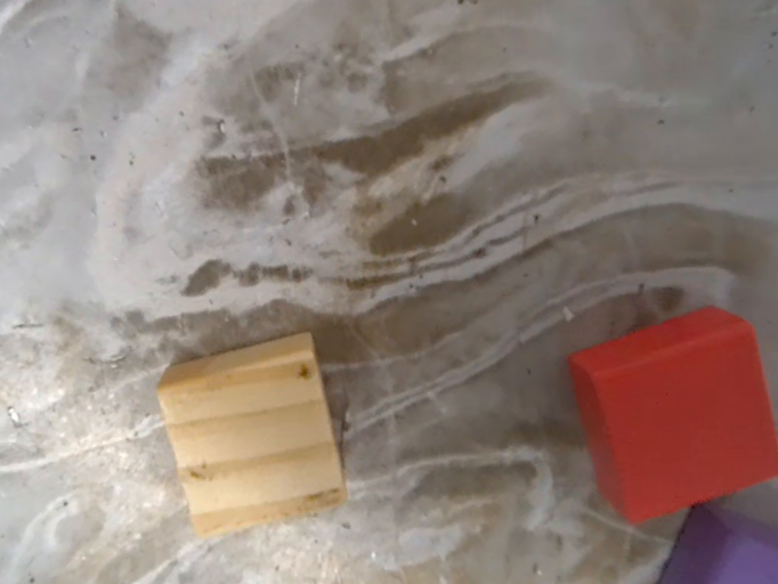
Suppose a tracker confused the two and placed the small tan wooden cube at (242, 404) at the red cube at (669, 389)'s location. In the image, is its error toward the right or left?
Right.
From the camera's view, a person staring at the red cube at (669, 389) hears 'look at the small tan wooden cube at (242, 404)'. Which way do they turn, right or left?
Left.
